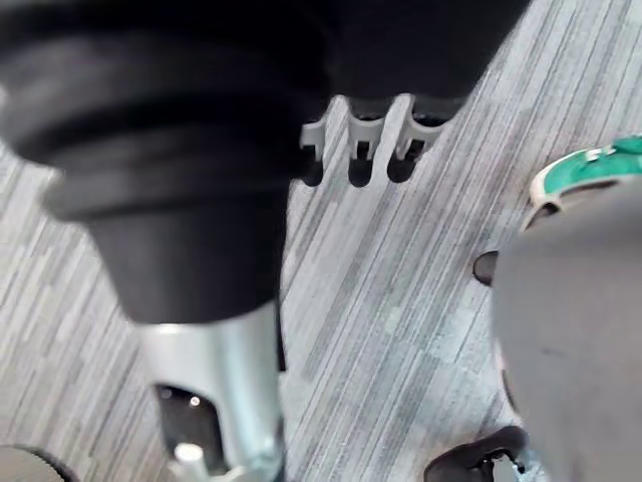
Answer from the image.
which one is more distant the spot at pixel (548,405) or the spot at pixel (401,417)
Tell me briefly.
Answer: The spot at pixel (401,417), it's more distant.
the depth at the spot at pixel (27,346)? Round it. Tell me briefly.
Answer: I'd estimate 86 centimetres.
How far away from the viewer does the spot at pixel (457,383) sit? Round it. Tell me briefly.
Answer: Estimated at 52 centimetres.
